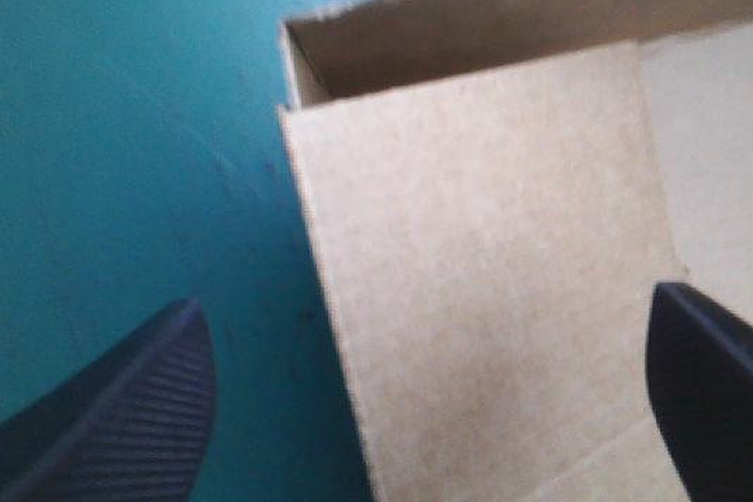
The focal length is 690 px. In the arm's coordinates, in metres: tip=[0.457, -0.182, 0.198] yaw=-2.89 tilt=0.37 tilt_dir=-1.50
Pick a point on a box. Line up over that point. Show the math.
Box: pixel (691, 159)
Going straight down, the gripper lands at: (403, 254)
Offset right in the picture ≈ 0.097 m
Offset up in the picture ≈ 0.030 m
Picture right, in the arm's axes = (cos(yaw), sin(yaw)) = (cos(-2.89), sin(-2.89)) = (-0.969, -0.249)
Picture up, in the arm's axes = (-sin(yaw), cos(yaw)) = (0.249, -0.969)
Move = offset right × picture right + offset up × picture up = 0.097 × (-0.969, -0.249) + 0.030 × (0.249, -0.969) = (-0.087, -0.053) m
New position = tip + move = (0.457, -0.182) + (-0.087, -0.053) = (0.370, -0.235) m
Distance to move = √((-0.087)² + (-0.053)²) = 0.102 m
Already lined up (within 0.02 m)? 0.102 ≥ 0.02, so no
